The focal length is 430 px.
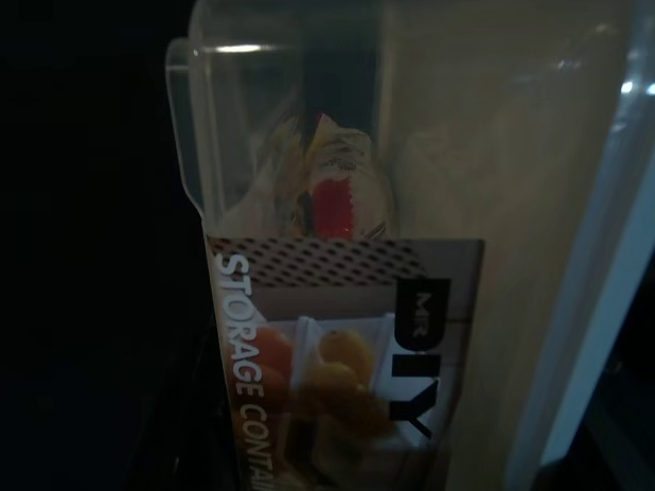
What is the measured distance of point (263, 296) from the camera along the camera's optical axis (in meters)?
0.062

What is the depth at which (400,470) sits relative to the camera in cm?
6.7

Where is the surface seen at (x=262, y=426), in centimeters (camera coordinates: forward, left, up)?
(6.7, 1.0, -2.8)

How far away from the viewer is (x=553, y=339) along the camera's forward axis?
9.6 centimetres

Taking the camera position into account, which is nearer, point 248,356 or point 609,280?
point 248,356

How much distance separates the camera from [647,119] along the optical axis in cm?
11.0

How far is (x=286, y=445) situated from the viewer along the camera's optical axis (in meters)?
0.067

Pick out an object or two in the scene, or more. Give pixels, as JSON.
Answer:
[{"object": "clear plastic storage container", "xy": [409, 199]}]

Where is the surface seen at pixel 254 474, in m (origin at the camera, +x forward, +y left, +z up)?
(0.069, 0.012, -0.037)

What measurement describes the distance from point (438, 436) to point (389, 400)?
0.010 metres

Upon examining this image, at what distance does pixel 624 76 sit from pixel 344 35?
0.237ft

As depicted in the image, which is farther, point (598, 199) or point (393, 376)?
point (598, 199)

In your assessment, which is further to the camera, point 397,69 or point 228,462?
point 397,69

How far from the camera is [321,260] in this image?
0.200 ft

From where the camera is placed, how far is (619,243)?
0.370 ft

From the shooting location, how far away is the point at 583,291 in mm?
104

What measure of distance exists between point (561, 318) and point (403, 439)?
56 millimetres

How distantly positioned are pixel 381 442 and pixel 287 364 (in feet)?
0.062
